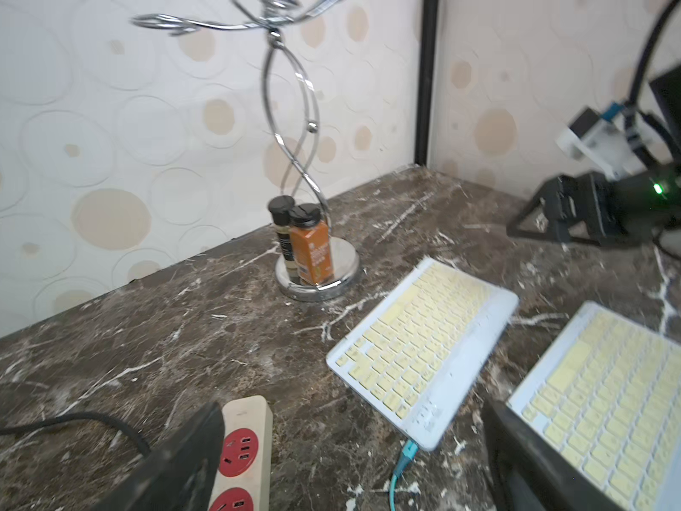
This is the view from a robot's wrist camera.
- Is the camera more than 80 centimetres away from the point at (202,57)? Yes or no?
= no
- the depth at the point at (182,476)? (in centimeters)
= 7.5
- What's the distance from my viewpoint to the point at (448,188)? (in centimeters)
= 67.9
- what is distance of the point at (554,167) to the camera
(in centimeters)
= 60.3
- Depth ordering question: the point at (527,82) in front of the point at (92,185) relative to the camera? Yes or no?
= no
